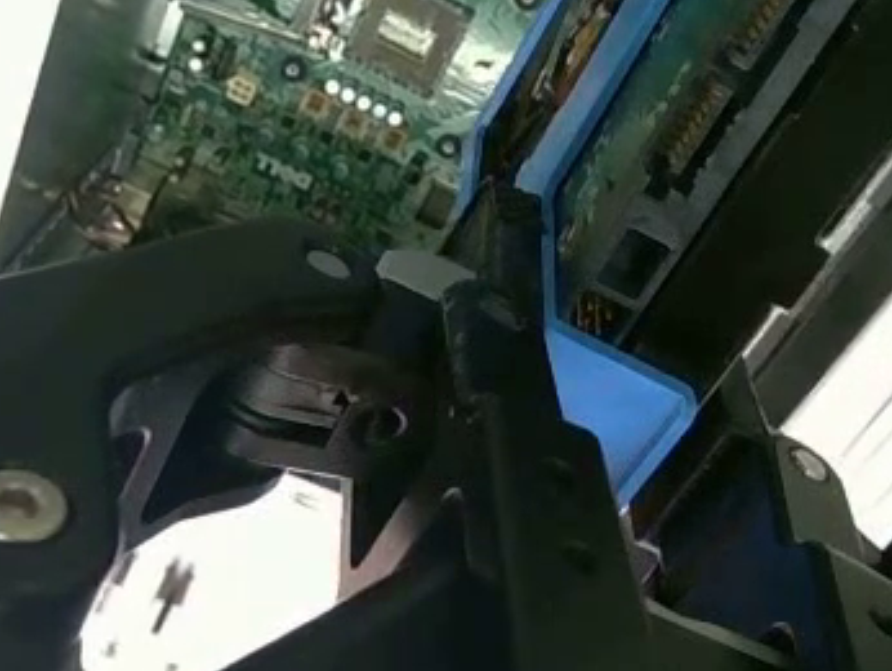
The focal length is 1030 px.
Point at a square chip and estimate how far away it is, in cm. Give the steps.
Position in the image: (408, 37)
Edge pixels: (364, 11), (451, 55)
Size in pixels = √((451 − 364)² + (55 − 11)²) = 97 px
Physical size ≈ 4.0 cm
Distance = focal length × physical size ÷ size in pixels = 1030 × 4.0 ÷ 97 = 42.5 cm
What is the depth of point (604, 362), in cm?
12.2
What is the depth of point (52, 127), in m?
0.341
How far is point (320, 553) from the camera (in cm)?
62.1
